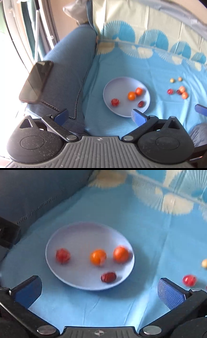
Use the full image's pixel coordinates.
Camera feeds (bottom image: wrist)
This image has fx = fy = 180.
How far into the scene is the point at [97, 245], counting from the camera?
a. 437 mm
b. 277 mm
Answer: a. 437 mm
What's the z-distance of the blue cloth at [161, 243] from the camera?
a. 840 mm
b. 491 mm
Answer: b. 491 mm
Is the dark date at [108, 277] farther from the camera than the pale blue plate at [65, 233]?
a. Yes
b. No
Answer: b. No
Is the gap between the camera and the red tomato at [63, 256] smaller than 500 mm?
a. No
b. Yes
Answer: b. Yes
